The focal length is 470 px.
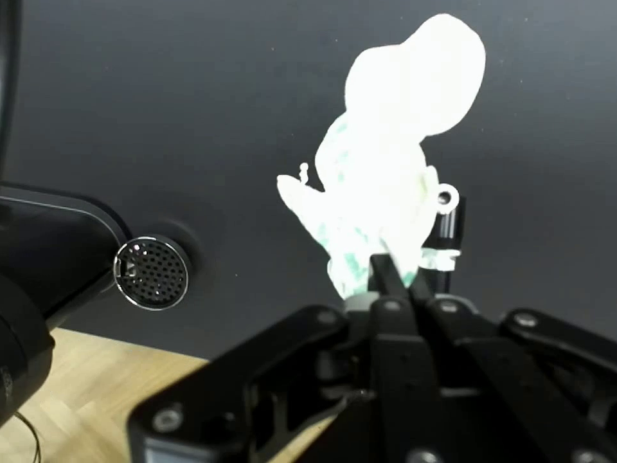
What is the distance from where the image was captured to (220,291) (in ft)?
1.894

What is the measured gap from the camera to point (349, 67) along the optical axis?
48.1 centimetres

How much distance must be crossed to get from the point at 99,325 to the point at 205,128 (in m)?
0.299

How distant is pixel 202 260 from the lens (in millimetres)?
566

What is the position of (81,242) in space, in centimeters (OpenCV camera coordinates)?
(-25.2, 1.2, 52.7)

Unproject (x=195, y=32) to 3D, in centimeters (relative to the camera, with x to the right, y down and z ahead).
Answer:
(-11.6, -20.4, 48.5)

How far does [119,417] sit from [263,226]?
1516mm

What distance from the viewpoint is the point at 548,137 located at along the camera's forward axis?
48.2 centimetres

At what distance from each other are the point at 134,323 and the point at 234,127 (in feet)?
0.941

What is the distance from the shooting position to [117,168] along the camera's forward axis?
54.0 centimetres

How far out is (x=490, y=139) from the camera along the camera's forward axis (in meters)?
0.489

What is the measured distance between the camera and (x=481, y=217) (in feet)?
1.690

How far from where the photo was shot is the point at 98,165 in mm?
541

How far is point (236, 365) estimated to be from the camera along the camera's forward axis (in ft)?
0.328

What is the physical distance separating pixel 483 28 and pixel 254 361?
0.458 metres

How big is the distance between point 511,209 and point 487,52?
16.5 centimetres

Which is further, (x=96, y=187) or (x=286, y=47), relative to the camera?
(x=96, y=187)

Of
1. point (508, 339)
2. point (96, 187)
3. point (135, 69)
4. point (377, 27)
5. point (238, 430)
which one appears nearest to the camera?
point (238, 430)

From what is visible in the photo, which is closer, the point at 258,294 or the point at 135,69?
the point at 135,69

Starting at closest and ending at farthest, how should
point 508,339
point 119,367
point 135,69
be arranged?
point 508,339
point 135,69
point 119,367

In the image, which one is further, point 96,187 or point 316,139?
point 96,187

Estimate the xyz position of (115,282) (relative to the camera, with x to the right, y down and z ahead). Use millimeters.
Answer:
(-237, 63, 579)

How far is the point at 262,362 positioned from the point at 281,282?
1.530 feet
